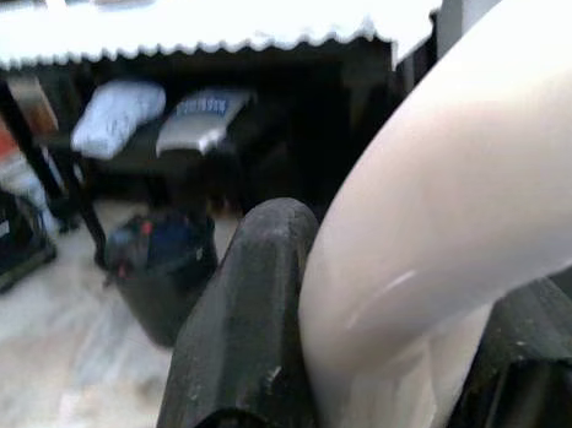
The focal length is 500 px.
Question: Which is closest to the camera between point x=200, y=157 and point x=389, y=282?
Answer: The nearer one is point x=389, y=282.

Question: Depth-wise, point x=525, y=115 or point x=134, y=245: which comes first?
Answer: Point x=525, y=115, by the look of it.

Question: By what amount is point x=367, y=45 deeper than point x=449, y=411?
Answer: 81.6 centimeters.

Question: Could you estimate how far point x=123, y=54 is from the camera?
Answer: I'd estimate 115.4 centimeters.

